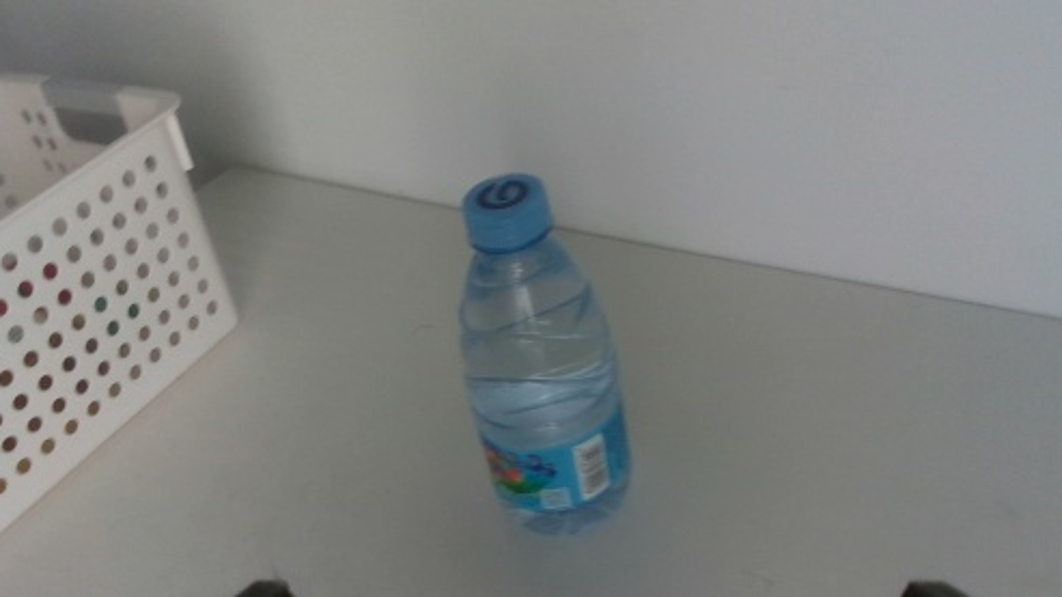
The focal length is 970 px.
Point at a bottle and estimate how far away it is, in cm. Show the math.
Position in the image: (546, 369)
Edge pixels: (464, 353), (611, 333)
Span in pixels = √((611 − 464)² + (353 − 333)²) = 148 px
Real span ≈ 6.1 cm
Distance from the camera = focal length × real span / span in pixels = 970 × 6.1 / 148 = 40.0 cm
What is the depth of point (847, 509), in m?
0.44
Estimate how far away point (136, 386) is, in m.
0.56
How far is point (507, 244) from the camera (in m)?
0.36
